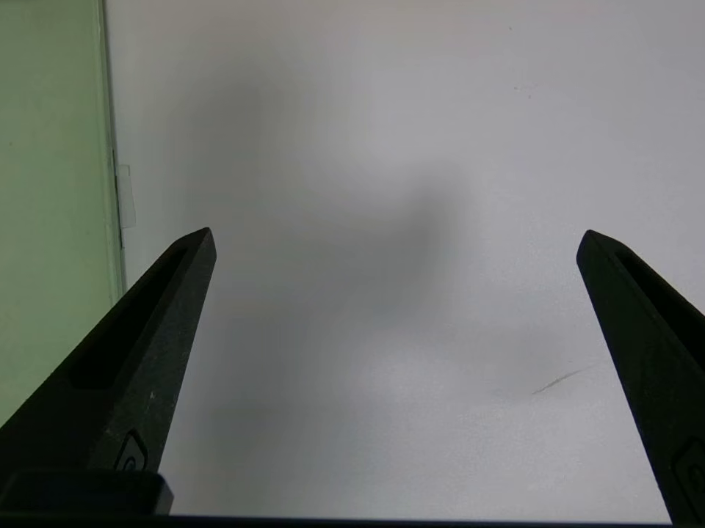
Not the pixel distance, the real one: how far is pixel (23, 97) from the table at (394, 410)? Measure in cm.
About 23.8 centimetres
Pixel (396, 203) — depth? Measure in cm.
About 22.5 centimetres
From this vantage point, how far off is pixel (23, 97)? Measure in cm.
About 23.5 centimetres
